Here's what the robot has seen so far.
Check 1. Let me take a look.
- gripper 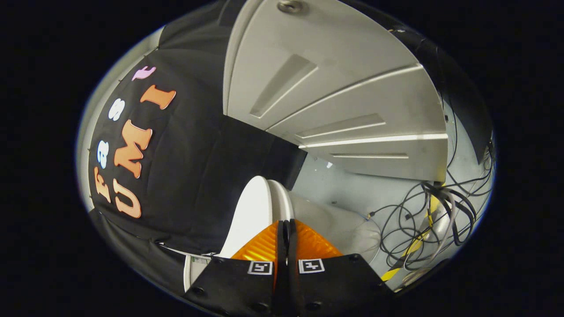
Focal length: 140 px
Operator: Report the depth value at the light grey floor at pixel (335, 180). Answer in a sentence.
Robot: The camera depth at the light grey floor at pixel (335, 180) is 636 millimetres.
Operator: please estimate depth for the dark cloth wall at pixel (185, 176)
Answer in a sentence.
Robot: The range from the camera to the dark cloth wall at pixel (185, 176) is 885 millimetres.
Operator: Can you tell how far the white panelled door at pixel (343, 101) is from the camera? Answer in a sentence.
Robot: The camera's distance to the white panelled door at pixel (343, 101) comes out to 146 millimetres.
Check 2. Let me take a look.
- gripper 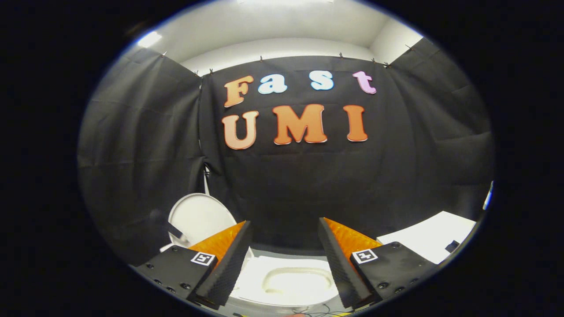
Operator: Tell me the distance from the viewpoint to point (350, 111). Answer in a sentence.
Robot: Seen from the camera, point (350, 111) lies at a depth of 1073 millimetres.
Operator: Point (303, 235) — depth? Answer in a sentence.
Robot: By my estimate, point (303, 235) is 1180 millimetres from the camera.
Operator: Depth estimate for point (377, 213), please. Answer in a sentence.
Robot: The camera is separated from point (377, 213) by 1070 millimetres.
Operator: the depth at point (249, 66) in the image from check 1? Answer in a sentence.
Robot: From the lens, point (249, 66) in the image from check 1 is about 134 millimetres away.
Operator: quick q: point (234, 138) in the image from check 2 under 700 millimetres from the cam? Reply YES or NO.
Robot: NO
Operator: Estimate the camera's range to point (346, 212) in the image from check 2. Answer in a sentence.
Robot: Point (346, 212) in the image from check 2 has a depth from the camera of 1112 millimetres.
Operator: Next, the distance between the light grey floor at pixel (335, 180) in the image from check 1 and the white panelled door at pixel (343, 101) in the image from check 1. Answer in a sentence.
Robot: The Euclidean distance from the light grey floor at pixel (335, 180) in the image from check 1 to the white panelled door at pixel (343, 101) in the image from check 1 measures 542 millimetres.
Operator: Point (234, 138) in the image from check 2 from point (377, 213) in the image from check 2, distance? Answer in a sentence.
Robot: The distance of point (234, 138) in the image from check 2 from point (377, 213) in the image from check 2 is about 1540 millimetres.
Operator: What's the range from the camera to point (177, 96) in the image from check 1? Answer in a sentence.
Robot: Point (177, 96) in the image from check 1 has a depth from the camera of 718 millimetres.
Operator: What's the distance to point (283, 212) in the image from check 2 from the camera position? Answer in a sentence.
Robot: Point (283, 212) in the image from check 2 is at a depth of 1196 millimetres.
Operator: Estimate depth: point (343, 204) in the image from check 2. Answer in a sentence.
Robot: Point (343, 204) in the image from check 2 has a depth from the camera of 1114 millimetres.
